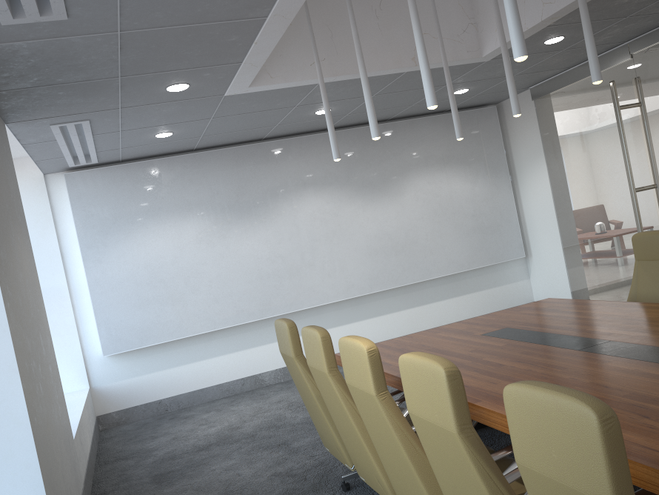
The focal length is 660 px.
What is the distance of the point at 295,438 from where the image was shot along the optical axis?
261 inches

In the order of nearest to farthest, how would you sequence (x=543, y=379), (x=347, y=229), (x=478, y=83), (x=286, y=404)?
(x=543, y=379) → (x=286, y=404) → (x=478, y=83) → (x=347, y=229)

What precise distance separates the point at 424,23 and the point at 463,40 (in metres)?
0.48

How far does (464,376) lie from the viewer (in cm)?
419

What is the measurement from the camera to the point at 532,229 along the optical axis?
34.7 ft

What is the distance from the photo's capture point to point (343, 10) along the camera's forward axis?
6.65m

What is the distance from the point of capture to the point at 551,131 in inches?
379

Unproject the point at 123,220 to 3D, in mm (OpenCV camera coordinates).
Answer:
(-2763, -362, 8771)

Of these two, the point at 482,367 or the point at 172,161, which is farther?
the point at 172,161

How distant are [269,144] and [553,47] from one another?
13.1ft

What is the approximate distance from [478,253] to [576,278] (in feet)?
4.90

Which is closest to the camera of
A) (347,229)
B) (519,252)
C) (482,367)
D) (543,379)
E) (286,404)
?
(543,379)

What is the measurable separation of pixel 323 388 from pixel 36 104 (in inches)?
135

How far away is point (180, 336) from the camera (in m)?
8.93

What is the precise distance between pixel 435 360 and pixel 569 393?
0.77 m

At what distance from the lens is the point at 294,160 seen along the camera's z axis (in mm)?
9529

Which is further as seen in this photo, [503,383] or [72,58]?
[72,58]

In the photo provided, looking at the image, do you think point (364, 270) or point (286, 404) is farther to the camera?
point (364, 270)

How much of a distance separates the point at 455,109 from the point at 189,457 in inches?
176

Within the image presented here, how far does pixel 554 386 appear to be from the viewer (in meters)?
1.84

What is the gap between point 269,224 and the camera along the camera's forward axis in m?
9.38

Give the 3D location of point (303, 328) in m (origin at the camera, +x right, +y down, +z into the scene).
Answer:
(-0.17, 0.52, 4.23)

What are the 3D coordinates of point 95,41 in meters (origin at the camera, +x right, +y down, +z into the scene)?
(-1.53, -1.35, 4.31)
